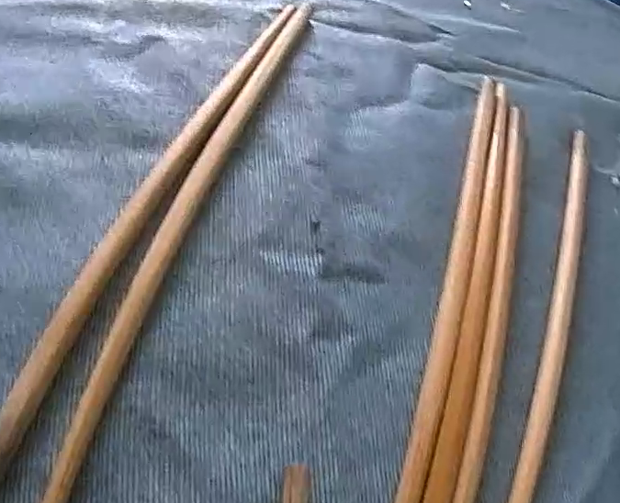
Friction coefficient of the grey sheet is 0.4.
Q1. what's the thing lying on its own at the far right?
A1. It's a thin wooden stick, like a chopstick or dowel.

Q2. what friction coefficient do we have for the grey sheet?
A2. The grey sheet's friction coefficient is 0.4.

Q3. Checking: how far is pixel <500, 464> from my camera right now?
A3. 14.7 cm

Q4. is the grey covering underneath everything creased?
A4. Yes, the grey covering has visible creases.

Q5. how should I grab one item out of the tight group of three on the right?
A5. Nudge it clear first, then pinch gently.

Q6. Quick one: depth of the point near <19, 139>?
A6. 17.1 cm

